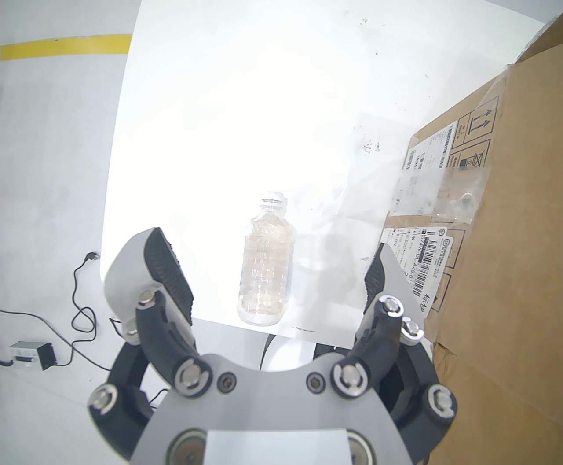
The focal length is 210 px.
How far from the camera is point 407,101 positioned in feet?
0.98

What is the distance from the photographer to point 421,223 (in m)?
0.23

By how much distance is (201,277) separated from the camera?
13.42 inches

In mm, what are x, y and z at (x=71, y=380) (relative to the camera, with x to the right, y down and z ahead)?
(-1116, 804, 1050)

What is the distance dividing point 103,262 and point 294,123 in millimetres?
394

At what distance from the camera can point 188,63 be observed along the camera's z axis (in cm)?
31.5

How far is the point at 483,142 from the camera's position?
0.16 m

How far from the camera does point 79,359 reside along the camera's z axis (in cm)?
103.3

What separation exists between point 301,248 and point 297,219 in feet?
0.15

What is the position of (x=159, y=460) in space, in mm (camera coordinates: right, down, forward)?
(-28, 55, 46)

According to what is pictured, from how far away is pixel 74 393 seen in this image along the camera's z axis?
105.7cm

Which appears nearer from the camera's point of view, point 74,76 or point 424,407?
point 424,407

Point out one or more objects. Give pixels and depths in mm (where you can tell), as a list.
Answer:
- clear bottle (266, 268)
- clear bag (439, 194)
- table (219, 109): 319 mm

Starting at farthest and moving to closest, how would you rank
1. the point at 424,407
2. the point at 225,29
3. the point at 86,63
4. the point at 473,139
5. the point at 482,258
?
the point at 86,63 > the point at 225,29 > the point at 473,139 > the point at 482,258 > the point at 424,407

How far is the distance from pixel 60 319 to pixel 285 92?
1.49m

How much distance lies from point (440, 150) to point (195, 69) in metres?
0.36

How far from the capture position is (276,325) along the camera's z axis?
0.34m

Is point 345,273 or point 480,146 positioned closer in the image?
point 480,146
